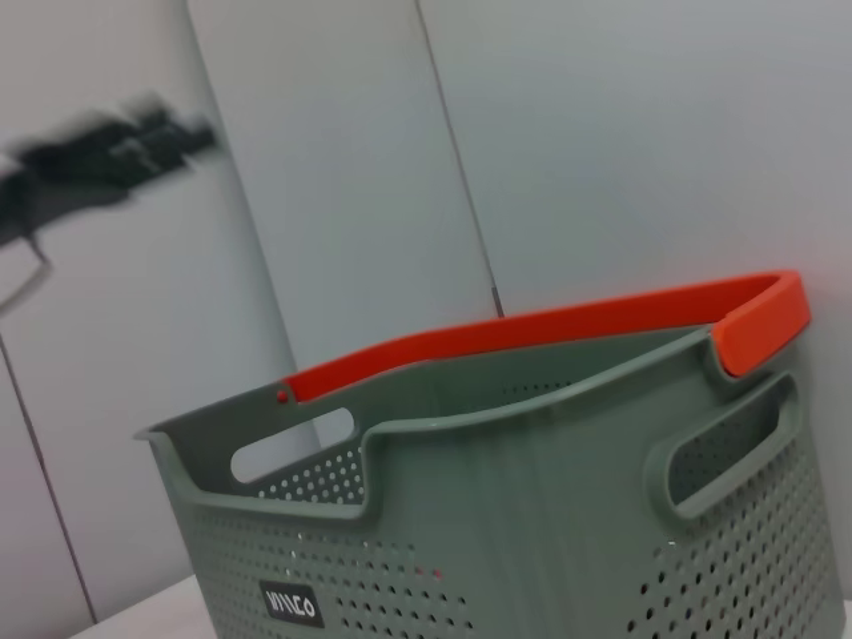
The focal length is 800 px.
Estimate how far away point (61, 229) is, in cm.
81.8
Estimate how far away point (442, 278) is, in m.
0.651
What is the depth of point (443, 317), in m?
0.663
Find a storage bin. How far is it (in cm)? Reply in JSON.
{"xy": [593, 471], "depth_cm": 29.1}
